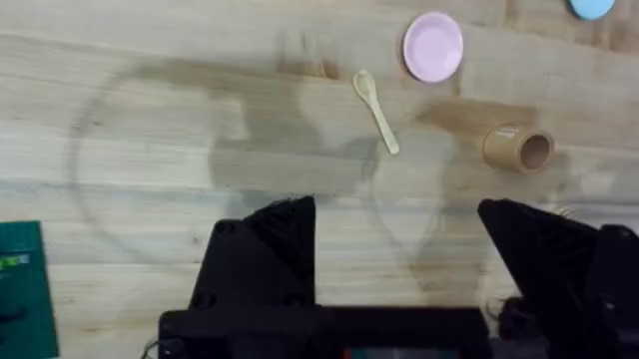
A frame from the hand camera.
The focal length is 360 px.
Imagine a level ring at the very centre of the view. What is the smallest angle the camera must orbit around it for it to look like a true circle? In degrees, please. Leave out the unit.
20
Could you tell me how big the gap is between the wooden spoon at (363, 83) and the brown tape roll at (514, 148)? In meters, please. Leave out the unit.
0.12
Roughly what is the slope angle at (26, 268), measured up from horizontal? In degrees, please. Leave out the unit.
3
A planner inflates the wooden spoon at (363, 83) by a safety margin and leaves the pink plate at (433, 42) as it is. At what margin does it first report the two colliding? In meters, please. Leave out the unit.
0.04
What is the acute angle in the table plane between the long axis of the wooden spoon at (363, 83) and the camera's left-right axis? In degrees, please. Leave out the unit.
58
